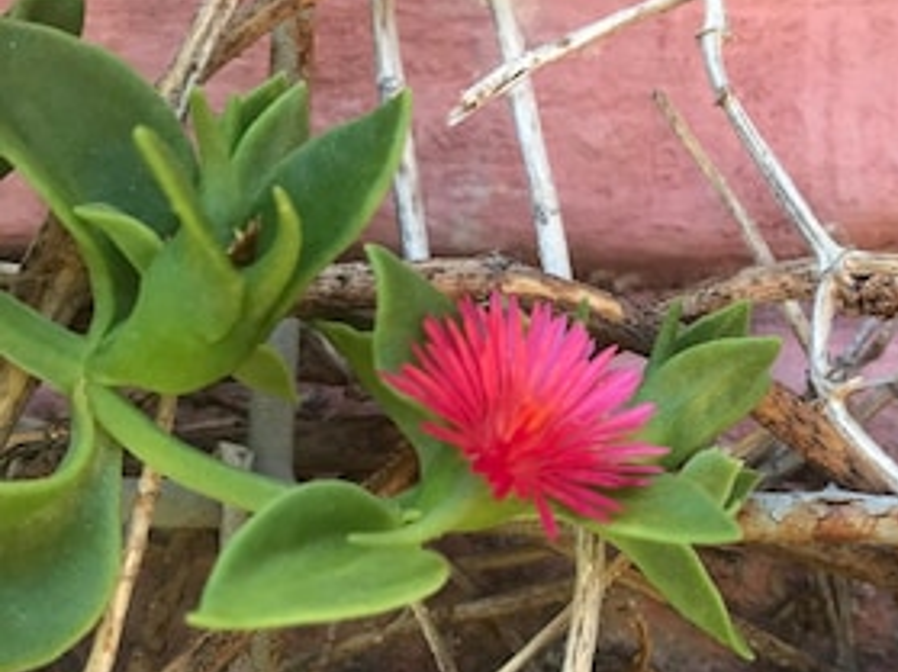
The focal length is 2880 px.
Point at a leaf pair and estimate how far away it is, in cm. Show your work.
Position in the image: (452, 496)
Edges: (226, 548), (761, 393)
Span in the image = sqrt((761 - 226)^2 + (548 - 393)^2) = 557 px
Real span ≈ 3.5 cm
Distance = focal length * real span / span in the image = 2880 * 3.5 / 557 = 18.1 cm
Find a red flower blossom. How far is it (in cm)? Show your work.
Position in the image: (532, 406)
Edges: (423, 329), (642, 480)
Span in the image = sqrt((642 - 423)^2 + (480 - 329)^2) = 266 px
Real span ≈ 1.6 cm
Distance = focal length * real span / span in the image = 2880 * 1.6 / 266 = 17.3 cm
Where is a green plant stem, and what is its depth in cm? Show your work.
Position in the image: (178, 454)
Edges: (85, 400), (275, 503)
Span in the image = sqrt((275 - 85)^2 + (503 - 400)^2) = 216 px
Real span ≈ 1.4 cm
Distance = focal length * real span / span in the image = 2880 * 1.4 / 216 = 18.7 cm
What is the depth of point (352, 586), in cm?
17.5
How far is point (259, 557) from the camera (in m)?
0.176
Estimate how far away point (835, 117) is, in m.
0.250
